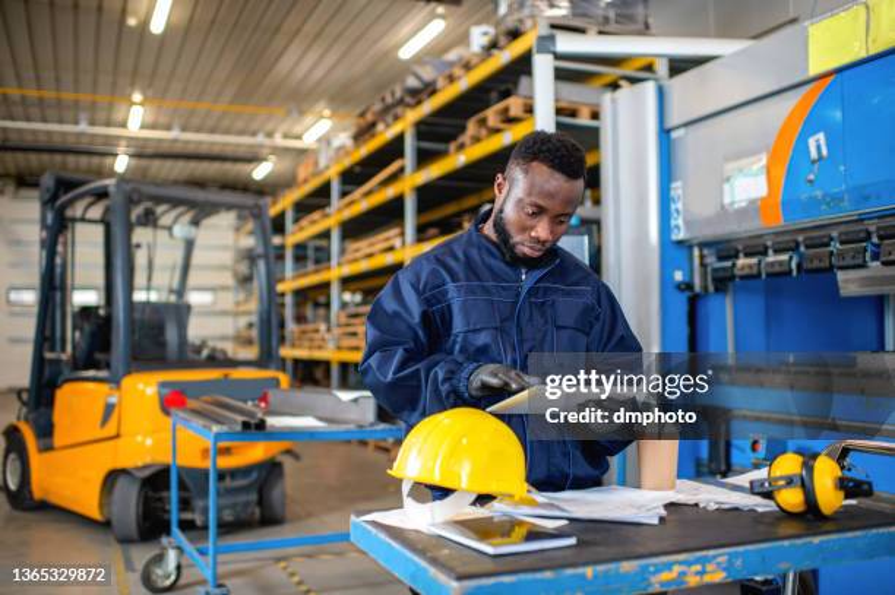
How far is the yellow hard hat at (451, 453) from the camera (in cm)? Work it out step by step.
Edges: (388, 470), (530, 489)
Actual size ≈ 26.5 cm
Size in pixels = √((530 − 388)² + (489 − 470)²) = 143 px
Focal length ≈ 830 px
Distance = focal length × actual size / size in pixels = 830 × 26.5 / 143 = 153.8 cm
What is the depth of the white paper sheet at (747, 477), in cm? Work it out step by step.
Edges: (721, 481), (768, 468)
Actual size ≈ 12.9 cm
Size in pixels = √((768 − 721)² + (481 − 468)²) = 49 px
Distance = focal length × actual size / size in pixels = 830 × 12.9 / 49 = 218.5 cm
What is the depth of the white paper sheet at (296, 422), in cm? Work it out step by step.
Edges: (266, 422), (326, 423)
Actual size ≈ 32.0 cm
Size in pixels = √((326 − 266)² + (423 − 422)²) = 60 px
Distance = focal length × actual size / size in pixels = 830 × 32.0 / 60 = 442.7 cm
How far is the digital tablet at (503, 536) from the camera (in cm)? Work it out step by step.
Edges: (435, 534), (571, 534)
Actual size ≈ 23.9 cm
Size in pixels = 571 − 435 = 136 px
Distance = focal length × actual size / size in pixels = 830 × 23.9 / 136 = 145.9 cm
